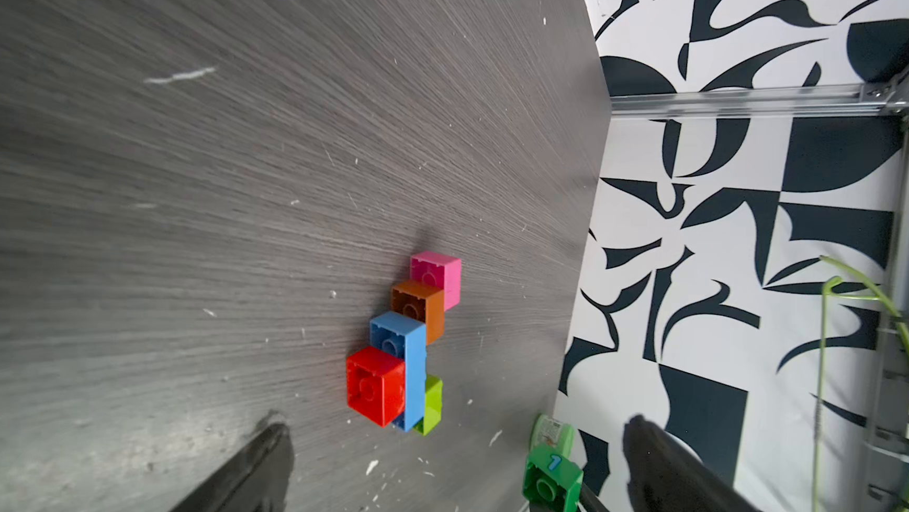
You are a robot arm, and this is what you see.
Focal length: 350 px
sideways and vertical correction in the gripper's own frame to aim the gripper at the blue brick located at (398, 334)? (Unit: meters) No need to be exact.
In the end effector's frame, pointing the fingers straight at the blue brick located at (398, 334) calls for a shift of 0.03 meters left and 0.05 meters down.

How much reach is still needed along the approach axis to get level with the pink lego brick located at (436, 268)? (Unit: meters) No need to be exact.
0.15 meters or so.

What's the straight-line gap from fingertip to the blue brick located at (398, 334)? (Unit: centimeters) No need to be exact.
12 centimeters, roughly.

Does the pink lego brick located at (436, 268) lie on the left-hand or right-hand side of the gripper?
Confirmed: left.

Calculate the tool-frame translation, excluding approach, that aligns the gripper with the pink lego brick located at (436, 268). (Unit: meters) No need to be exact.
The gripper should go 0.01 meters left and 0.03 meters down.

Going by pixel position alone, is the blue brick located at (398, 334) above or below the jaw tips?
The blue brick located at (398, 334) appears above the jaw tips in the photo.

